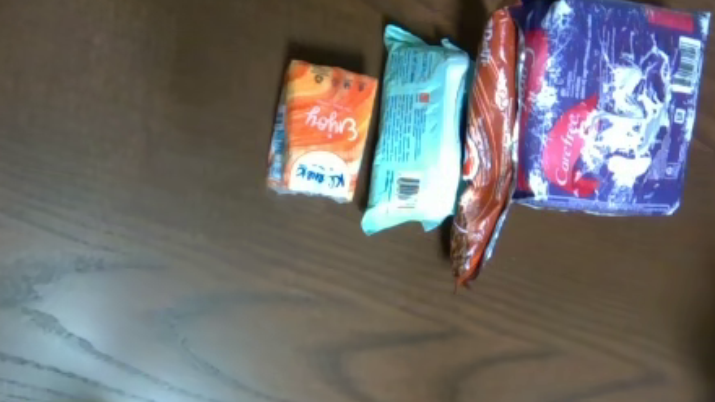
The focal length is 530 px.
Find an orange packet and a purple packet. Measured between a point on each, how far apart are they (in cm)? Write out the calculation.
Orange packet: pixel (325, 104), depth: about 30.2 cm
Purple packet: pixel (615, 51), depth: about 30.9 cm
Offset in the image plane: about 17.5 cm
Depth offset = 30.9 - 30.2 = 0.7 cm
Distance = sqrt(offset in the image plane^2 + depth offset^2) = sqrt(17.5^2 + 0.7^2) = 17.5 cm
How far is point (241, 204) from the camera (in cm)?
33.5
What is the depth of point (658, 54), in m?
0.316
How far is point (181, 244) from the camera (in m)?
0.331
